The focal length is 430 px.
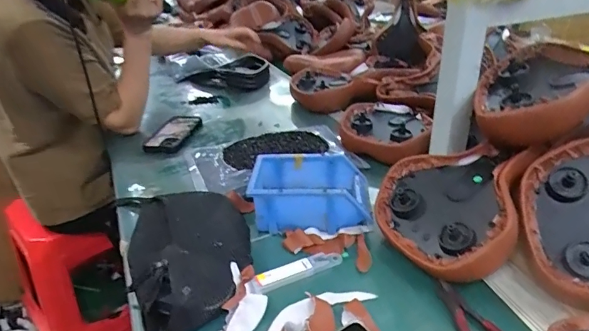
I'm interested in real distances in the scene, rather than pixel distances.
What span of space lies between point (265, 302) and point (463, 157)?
1.097 ft

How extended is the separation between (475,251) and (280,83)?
1083mm

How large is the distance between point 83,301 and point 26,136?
98.5cm

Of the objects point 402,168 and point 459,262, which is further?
point 402,168

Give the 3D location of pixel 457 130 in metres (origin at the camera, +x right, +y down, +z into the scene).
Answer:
(0.259, -0.055, 0.680)

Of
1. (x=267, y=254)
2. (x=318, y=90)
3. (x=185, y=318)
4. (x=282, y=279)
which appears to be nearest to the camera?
(x=185, y=318)

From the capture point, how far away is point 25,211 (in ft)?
3.713

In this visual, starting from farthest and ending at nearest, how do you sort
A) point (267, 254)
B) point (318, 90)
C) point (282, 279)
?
point (318, 90) → point (267, 254) → point (282, 279)

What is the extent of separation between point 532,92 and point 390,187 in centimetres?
23.9

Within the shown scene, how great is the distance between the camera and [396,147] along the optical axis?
79.9 centimetres

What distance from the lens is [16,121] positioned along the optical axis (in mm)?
960

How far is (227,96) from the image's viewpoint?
1.257 meters

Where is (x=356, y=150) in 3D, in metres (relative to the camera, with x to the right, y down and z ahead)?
(0.123, -0.030, 0.844)

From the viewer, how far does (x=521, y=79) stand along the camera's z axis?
0.632 meters

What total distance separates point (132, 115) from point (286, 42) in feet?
2.682

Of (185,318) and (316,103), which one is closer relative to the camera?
(185,318)

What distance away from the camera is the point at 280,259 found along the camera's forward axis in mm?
596

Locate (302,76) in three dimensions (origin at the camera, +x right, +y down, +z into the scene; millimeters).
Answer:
(24, -249, 1193)

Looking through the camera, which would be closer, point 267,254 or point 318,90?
point 267,254

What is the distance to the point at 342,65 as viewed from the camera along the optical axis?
128.5 cm

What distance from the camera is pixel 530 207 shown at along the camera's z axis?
52.0 centimetres

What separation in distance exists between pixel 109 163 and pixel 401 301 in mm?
838

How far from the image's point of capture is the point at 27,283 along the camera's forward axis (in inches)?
51.51
